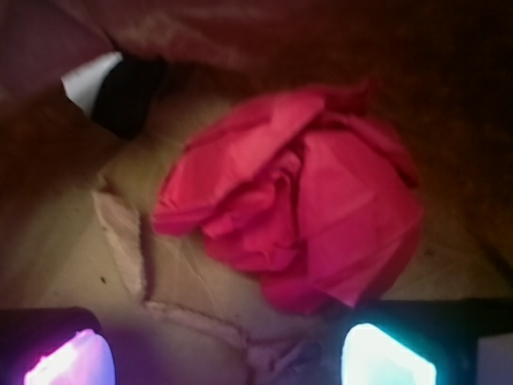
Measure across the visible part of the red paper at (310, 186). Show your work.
True size ≈ 4.7 cm
Endpoints: (213, 125), (413, 252)
Size in the image = √((413 - 213)² + (252 - 125)²) = 237 px
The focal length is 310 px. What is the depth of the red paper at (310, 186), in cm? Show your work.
Depth = focal length × true size / size in the image = 310 × 4.7 / 237 = 6.1 cm
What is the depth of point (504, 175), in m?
0.080
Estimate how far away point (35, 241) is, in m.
0.090
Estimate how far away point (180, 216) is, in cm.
6.0
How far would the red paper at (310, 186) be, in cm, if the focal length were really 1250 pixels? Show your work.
Depth = focal length × true size / size in the image = 1250 × 4.7 / 237 = 24.8 cm
